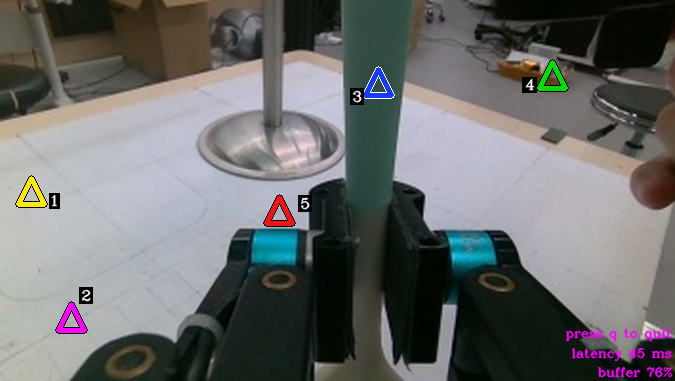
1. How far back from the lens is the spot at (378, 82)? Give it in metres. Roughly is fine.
0.06 metres.
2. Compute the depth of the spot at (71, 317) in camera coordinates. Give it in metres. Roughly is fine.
0.22 metres.
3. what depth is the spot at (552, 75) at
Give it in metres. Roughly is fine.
2.66 metres.
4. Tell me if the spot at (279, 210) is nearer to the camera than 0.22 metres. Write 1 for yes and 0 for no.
0
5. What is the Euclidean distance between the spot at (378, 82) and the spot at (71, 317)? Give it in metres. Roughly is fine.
0.24 metres.
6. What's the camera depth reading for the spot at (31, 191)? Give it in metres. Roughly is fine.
0.32 metres.
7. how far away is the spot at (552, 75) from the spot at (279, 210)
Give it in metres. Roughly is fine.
2.82 metres.
